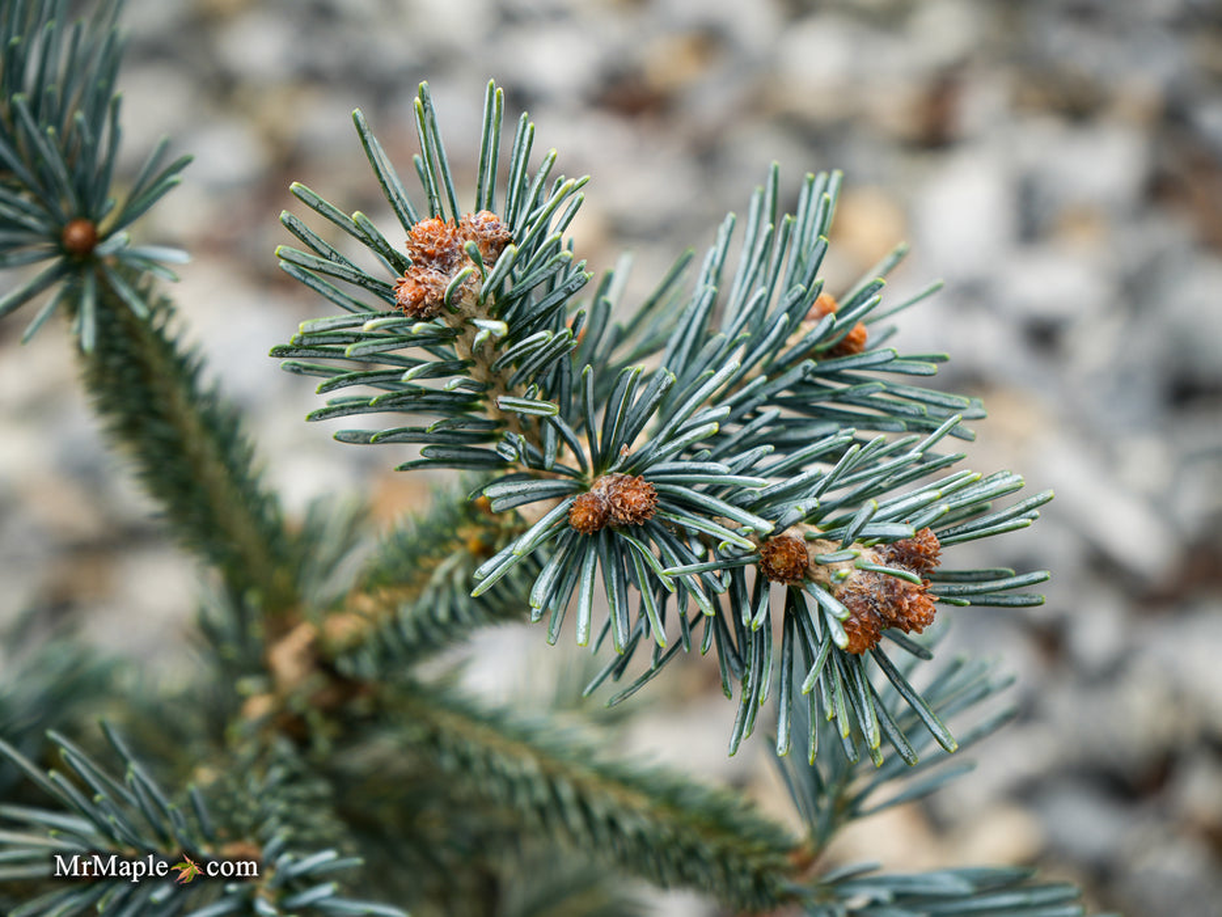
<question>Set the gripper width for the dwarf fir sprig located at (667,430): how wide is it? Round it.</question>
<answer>About 5 cm.</answer>
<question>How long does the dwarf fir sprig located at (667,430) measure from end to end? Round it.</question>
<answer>About 8 cm.</answer>
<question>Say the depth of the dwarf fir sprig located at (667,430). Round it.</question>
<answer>About 12 cm.</answer>
